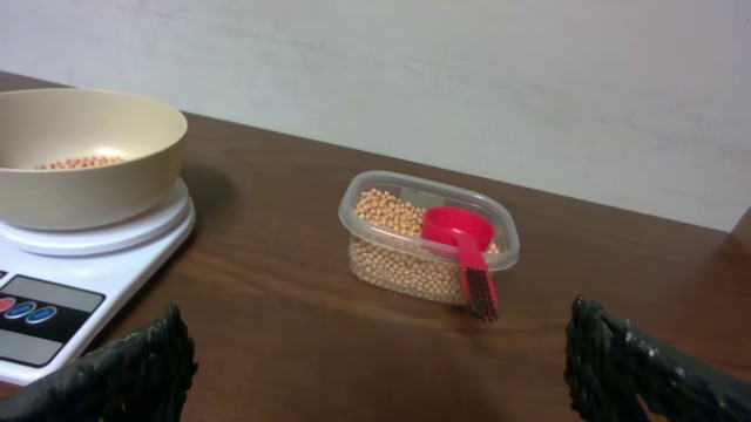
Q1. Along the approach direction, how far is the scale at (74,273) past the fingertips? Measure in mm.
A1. 157 mm more.

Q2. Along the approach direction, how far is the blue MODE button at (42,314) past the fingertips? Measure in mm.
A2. 122 mm more.

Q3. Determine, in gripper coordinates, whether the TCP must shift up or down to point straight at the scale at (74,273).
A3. To aim directly at the scale at (74,273), the end effector must shift, in its own frame, down.

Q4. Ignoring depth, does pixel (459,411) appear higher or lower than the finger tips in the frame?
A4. In the frame, pixel (459,411) appears lower than the finger tips.

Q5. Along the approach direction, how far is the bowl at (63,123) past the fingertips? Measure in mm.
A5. 277 mm more.

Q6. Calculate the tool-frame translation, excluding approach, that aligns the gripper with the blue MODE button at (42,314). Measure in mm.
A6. It's 215 mm to the left and 94 mm down.

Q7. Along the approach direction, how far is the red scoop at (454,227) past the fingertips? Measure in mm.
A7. 248 mm more.

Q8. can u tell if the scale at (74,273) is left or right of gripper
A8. Confirmed: left.

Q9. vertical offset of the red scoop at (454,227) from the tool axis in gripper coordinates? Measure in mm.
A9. The TCP, moving up or down in gripper coordinates to center on the red scoop at (454,227), needs to go 94 mm down.

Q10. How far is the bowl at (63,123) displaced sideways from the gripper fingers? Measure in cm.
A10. From here, 28.8 cm to the left.

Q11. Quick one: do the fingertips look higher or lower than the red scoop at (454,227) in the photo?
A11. The fingertips are lower in the photo.

